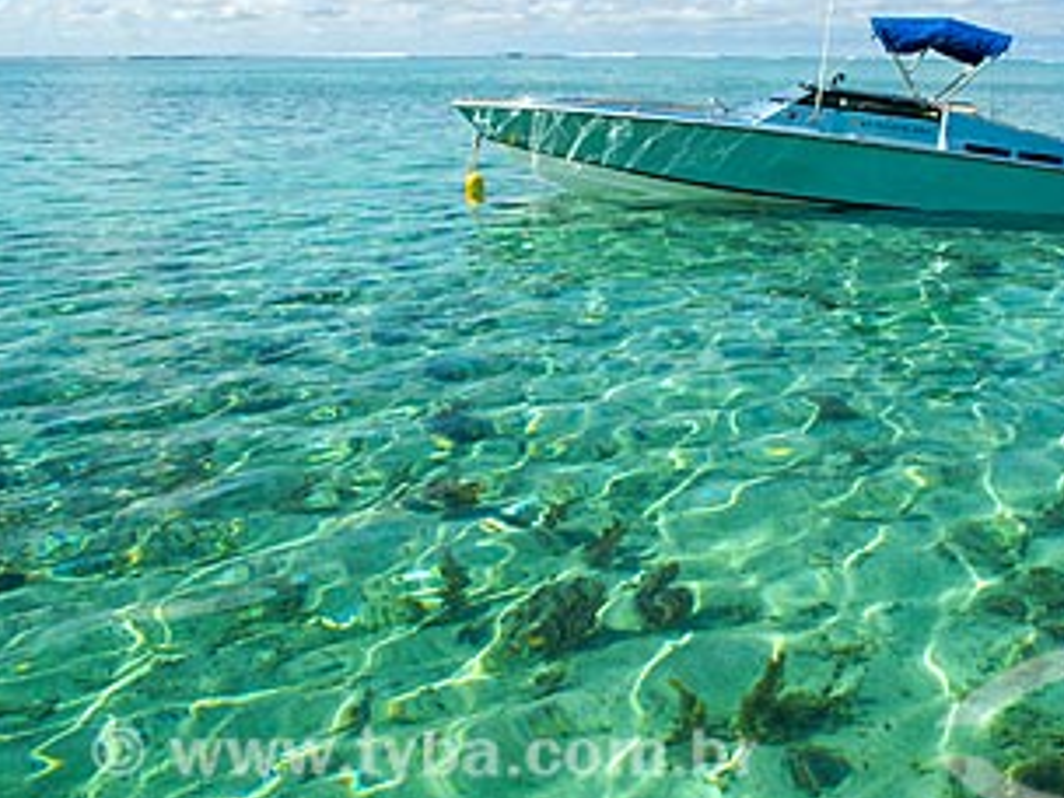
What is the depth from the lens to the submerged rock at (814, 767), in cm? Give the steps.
Edge pixels: (788, 770), (851, 770)
Actual span across the view ~ 25.1 cm
Span in the image = 851 - 788 = 63 px
Focal length ~ 1010 px
Distance = focal length * actual span / span in the image = 1010 * 25.1 / 63 = 402.4 cm
